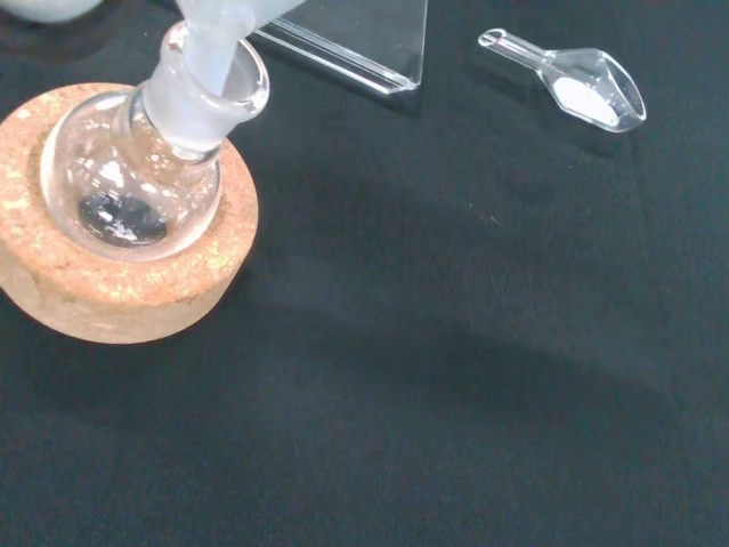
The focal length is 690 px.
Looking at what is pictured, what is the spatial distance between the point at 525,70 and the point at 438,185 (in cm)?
11.6

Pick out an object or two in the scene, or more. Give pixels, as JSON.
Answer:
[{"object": "cork ring stand", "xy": [126, 286]}, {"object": "small clear scoop", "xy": [576, 86]}]

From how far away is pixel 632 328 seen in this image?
1.073 ft

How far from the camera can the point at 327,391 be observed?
0.241 metres

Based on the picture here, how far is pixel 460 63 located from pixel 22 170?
236mm

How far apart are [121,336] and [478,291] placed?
0.148 metres

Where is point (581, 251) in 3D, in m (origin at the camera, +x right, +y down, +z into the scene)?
(0.104, -0.010, 0.336)

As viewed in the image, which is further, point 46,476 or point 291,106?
point 291,106

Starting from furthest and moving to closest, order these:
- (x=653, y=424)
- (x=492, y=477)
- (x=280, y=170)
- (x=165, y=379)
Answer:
(x=653, y=424) > (x=280, y=170) > (x=492, y=477) > (x=165, y=379)

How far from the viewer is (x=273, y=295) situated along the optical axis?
0.817 feet

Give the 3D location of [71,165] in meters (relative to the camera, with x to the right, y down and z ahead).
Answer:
(-0.081, -0.030, 0.195)

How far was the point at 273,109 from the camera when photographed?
290 millimetres

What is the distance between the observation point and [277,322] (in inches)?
9.64

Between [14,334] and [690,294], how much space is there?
310 millimetres

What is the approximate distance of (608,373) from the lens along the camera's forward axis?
1.004 feet

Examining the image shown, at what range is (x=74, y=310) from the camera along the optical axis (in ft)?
0.640

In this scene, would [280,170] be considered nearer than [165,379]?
No

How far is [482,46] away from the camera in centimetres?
37.0
